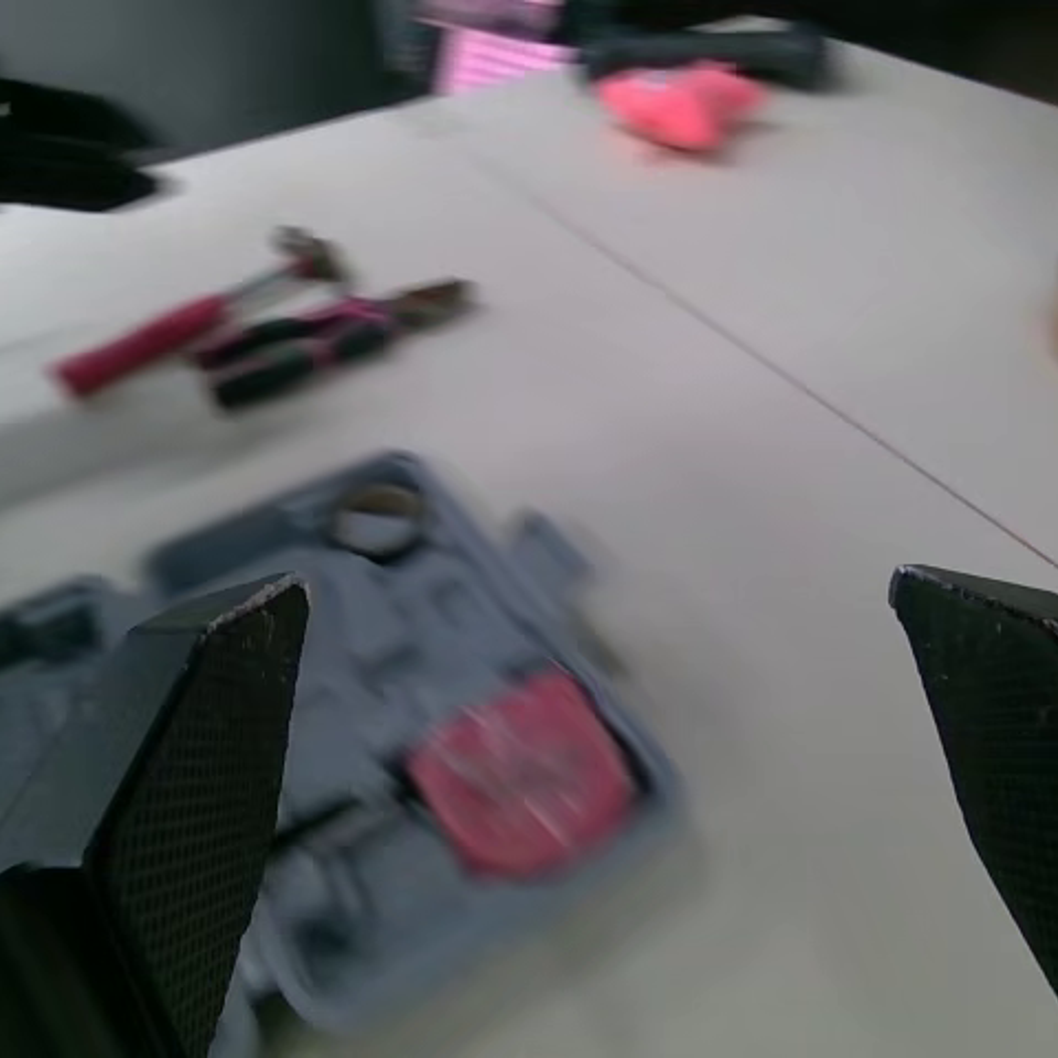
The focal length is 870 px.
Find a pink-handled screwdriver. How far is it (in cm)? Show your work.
Location: (311, 258)
Edge pixels: (53, 366), (336, 249)
Size in pixels = sqrt((336 - 53)^2 + (366 - 249)^2) = 306 px
Actual size ≈ 17.1 cm
Depth = focal length * actual size / size in pixels = 870 * 17.1 / 306 = 48.6 cm
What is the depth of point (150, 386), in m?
0.449
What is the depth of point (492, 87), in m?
0.752
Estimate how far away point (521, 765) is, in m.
0.253
